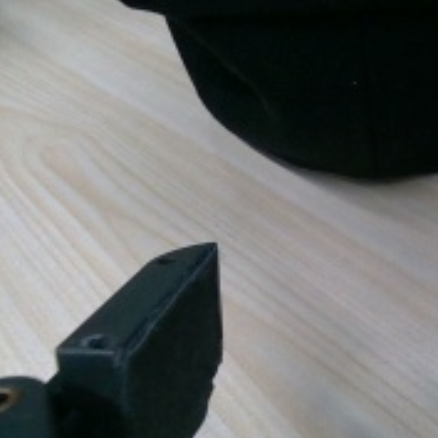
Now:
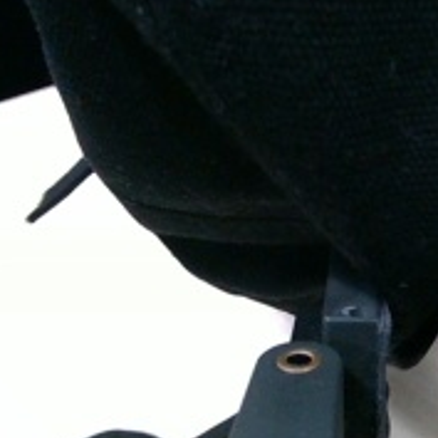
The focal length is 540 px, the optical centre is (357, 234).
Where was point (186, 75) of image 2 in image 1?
on the gripper
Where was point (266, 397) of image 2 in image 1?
on the gripper
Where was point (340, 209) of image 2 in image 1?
moved
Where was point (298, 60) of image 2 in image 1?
moved
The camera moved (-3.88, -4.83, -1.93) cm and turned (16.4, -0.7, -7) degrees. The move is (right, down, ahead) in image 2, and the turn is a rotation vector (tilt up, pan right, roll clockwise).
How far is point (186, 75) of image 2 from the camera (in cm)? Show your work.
Same point in image 1: it moves with the camera, so can't triangulate
Depth ≈ 6.0 cm
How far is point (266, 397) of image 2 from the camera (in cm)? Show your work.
Same point in image 1: it moves with the camera, so can't triangulate
Depth ≈ 6.3 cm
